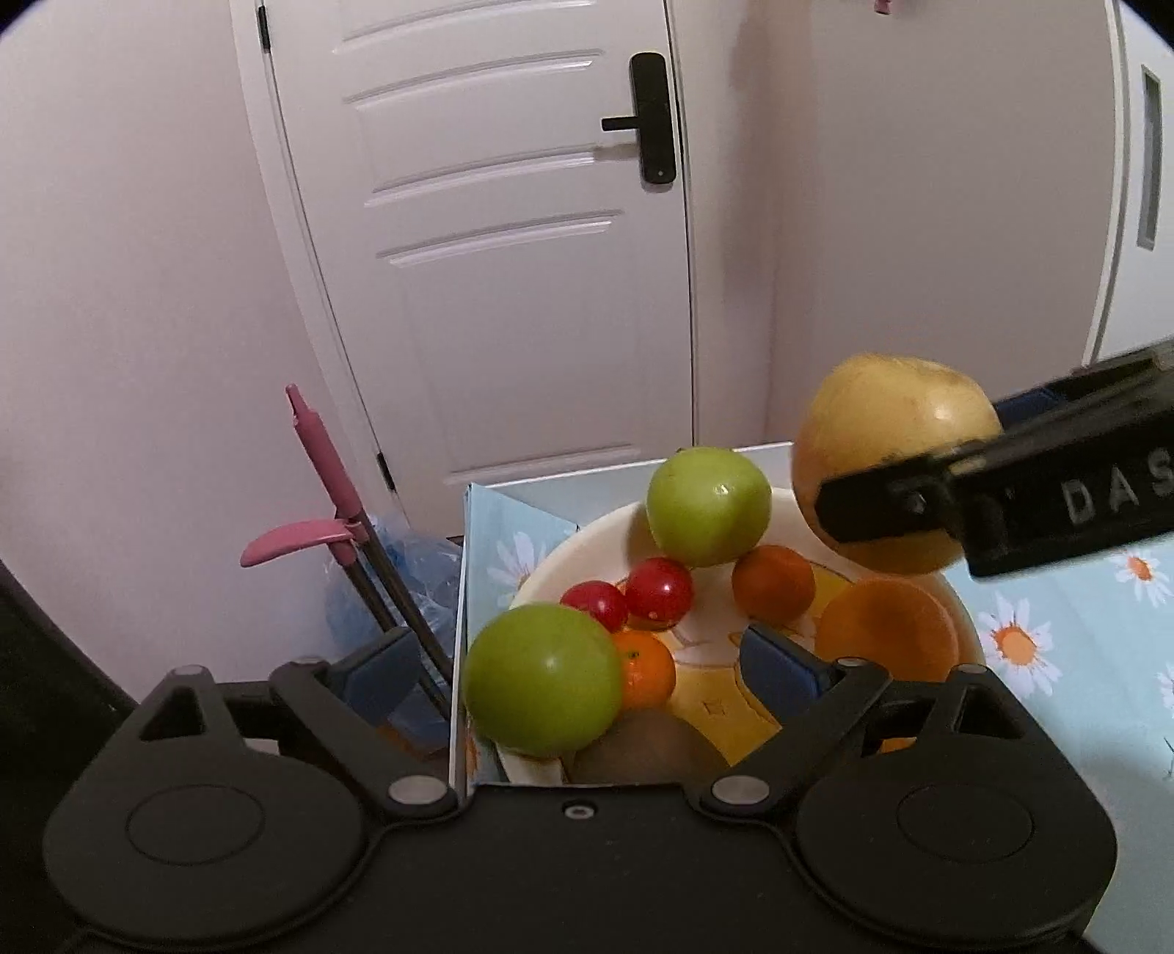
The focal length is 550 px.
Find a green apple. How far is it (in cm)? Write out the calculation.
Pixel: (706, 505)
Opposite edges: (708, 447), (708, 566)
Apparent size = 566 − 447 = 119 px
Real size ≈ 5.1 cm
Distance = focal length × real size / apparent size = 550 × 5.1 / 119 = 23.6 cm
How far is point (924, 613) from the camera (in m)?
0.177
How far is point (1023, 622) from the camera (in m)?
0.215
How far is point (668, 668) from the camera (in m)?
0.205
